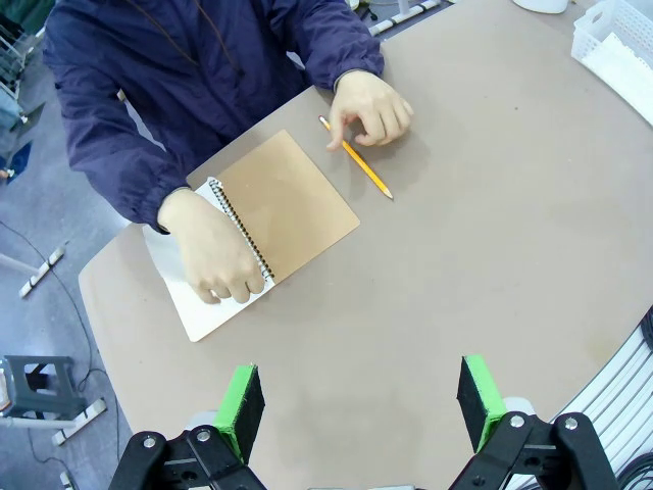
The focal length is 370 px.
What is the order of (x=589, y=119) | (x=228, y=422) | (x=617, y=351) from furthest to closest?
(x=589, y=119)
(x=617, y=351)
(x=228, y=422)

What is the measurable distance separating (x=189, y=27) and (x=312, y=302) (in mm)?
447

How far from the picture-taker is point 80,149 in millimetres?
434

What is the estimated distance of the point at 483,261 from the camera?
42.5 centimetres

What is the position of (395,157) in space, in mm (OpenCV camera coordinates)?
(98, -127, 497)

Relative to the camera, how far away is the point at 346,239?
476 millimetres

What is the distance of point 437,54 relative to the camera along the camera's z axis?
54.0 centimetres

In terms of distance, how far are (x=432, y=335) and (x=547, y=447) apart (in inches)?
13.53

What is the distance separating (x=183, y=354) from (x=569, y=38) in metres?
0.847

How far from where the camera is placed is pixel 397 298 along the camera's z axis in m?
0.437

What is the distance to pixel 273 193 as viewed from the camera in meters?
0.523

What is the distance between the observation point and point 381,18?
1.789 m

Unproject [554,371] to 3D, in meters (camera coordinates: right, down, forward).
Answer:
(0.272, 0.144, 0.362)

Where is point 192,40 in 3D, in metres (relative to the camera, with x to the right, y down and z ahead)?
(-0.207, -0.326, 0.487)

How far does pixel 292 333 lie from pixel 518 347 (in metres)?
0.278

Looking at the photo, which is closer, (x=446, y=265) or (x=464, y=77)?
(x=446, y=265)

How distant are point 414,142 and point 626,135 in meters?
0.357

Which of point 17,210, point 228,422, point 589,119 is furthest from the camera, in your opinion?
point 17,210

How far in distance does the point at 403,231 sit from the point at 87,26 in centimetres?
54.6

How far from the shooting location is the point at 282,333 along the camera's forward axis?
17.95 inches

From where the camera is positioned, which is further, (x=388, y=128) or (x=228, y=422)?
(x=388, y=128)

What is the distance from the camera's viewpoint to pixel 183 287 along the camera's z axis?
508 mm

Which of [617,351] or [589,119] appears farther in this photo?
[589,119]
